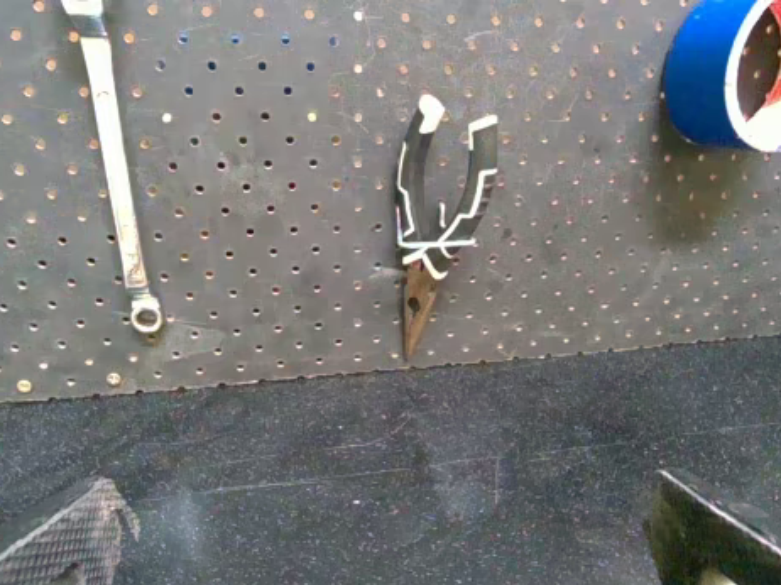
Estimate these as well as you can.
How far forward along the tool axis does the blue tape roll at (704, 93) sit relative to the gripper's fingertips? Roughly is fine.
About 27 cm.
Lateral offset direction of the blue tape roll relative to the TCP: left or right?
Right.
Vertical misalignment, gripper frame, to the blue tape roll: how much and which way? Roughly is fine.
4 cm up.
